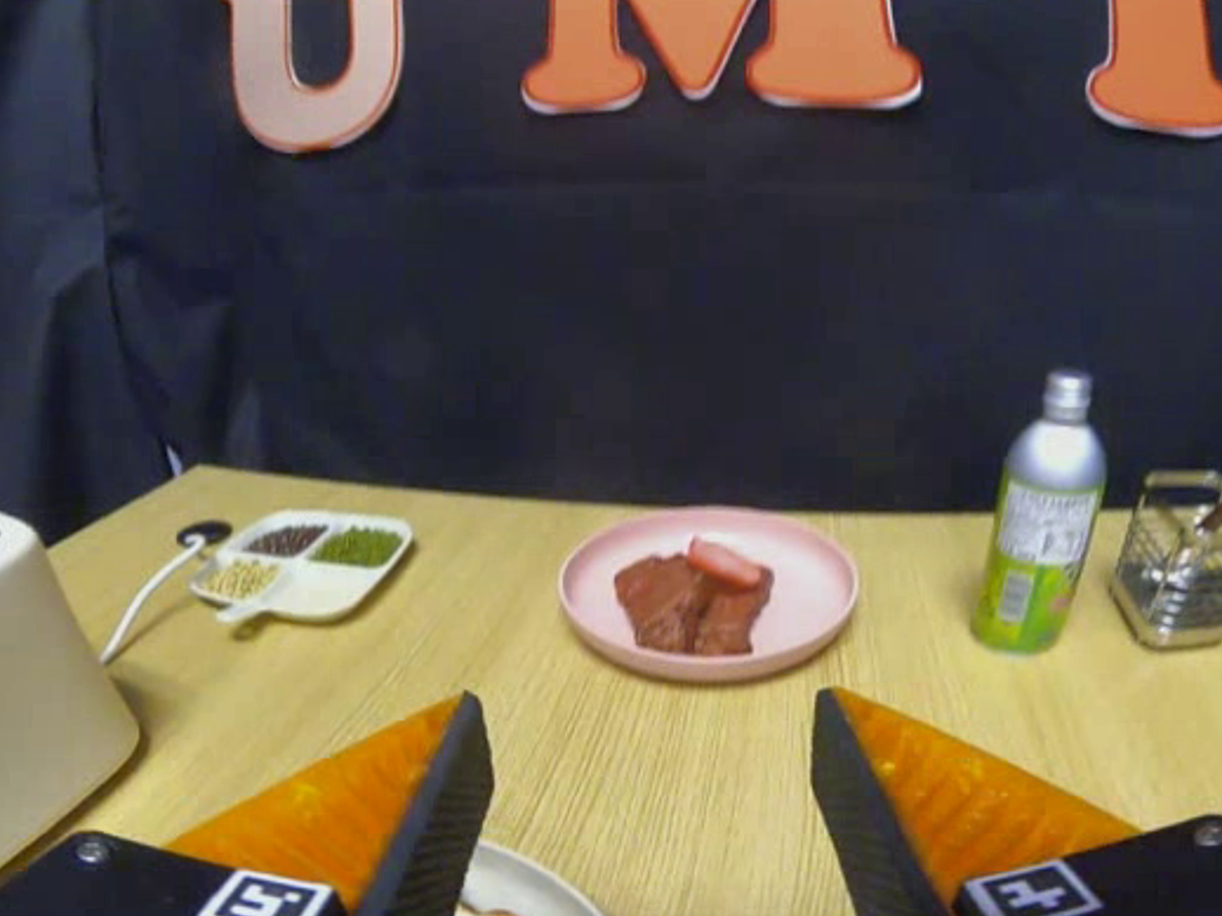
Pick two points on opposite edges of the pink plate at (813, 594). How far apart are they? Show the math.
Actual size ≈ 20.6 cm
Opposite edges: (561, 594), (855, 594)
Size in the image = 855 - 561 = 294 px
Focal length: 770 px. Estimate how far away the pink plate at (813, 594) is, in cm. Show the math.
Distance from the camera = focal length · actual size / size in the image = 770 · 20.6 / 294 = 54.0 cm
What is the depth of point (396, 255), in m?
0.818
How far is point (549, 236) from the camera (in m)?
0.752
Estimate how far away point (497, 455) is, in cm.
86.4
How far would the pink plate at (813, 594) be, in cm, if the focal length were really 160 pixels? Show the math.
Distance from the camera = focal length · actual size / size in the image = 160 · 20.6 / 294 = 11.2 cm
